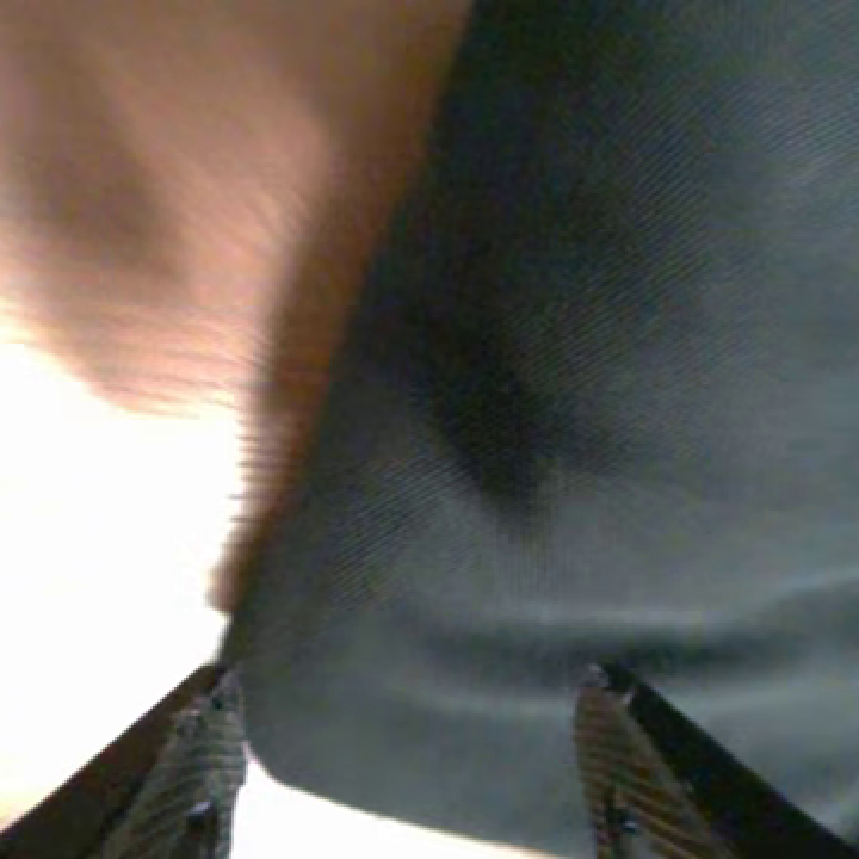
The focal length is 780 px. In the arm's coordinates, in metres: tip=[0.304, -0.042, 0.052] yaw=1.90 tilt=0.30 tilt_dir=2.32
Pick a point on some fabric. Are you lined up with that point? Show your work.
Fabric: pixel (736, 452)
Going straight down, the gripper lands at: (320, 499)
Error right in the image ~ 0.090 m
Error up in the image ~ 0.004 m
Image right, in the arm's axes = (cos(yaw), sin(yaw)) = (cos(1.90), sin(1.90)) = (-0.323, 0.946)
Image up, in the arm's axes = (-sin(yaw), cos(yaw)) = (-0.946, -0.323)
Move = error right * image right + error up * image up = 0.090 * (-0.323, 0.946) + 0.004 * (-0.946, -0.323) = (-0.033, 0.084) m
Target = tip + move = (0.304, -0.042) + (-0.033, 0.084) = (0.271, 0.042) m
Distance to move = sqrt((-0.033)**2 + 0.084**2) = 0.090 m
Lined up (within 0.02 m)? 0.090 >= 0.02, so no
